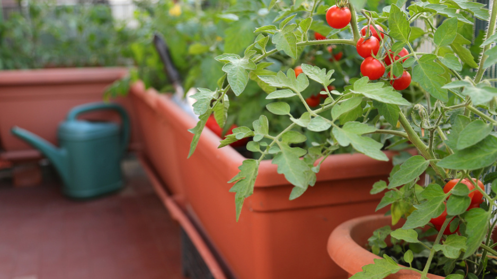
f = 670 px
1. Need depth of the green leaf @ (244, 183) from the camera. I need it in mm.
The depth is 821 mm.
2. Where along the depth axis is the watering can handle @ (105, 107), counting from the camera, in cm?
It's about 202.0 cm away.
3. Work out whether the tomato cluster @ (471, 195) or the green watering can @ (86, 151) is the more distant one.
The green watering can, by depth.
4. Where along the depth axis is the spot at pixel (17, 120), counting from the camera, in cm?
I'd say 211.3 cm.
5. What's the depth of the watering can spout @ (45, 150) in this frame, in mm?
Approximately 1915 mm.
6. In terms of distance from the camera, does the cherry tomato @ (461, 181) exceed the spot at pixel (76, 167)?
no
